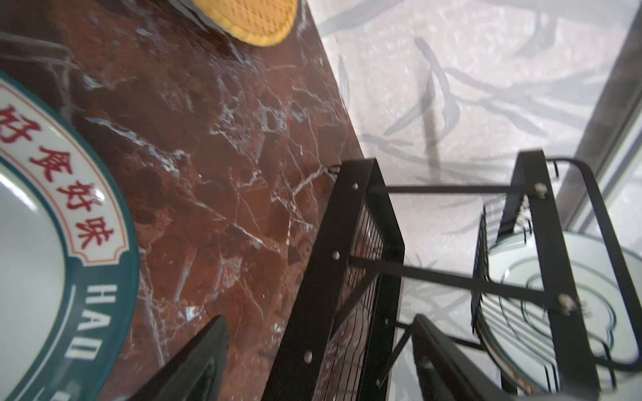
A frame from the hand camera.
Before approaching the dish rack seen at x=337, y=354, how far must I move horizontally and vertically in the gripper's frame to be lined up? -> Shift 3.1 cm right and 30.7 cm down.
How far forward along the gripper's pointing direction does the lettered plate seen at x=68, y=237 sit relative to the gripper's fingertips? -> Close to 3.0 cm.
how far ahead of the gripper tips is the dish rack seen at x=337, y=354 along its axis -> Approximately 16.9 cm.
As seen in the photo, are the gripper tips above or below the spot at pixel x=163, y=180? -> In the photo, the gripper tips are below the spot at pixel x=163, y=180.
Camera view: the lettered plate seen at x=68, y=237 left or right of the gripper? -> Left, no doubt.
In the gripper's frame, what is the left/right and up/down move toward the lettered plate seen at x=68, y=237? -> Go 12.6 cm left and 2.1 cm up.
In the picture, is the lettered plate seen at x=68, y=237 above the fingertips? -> Yes.
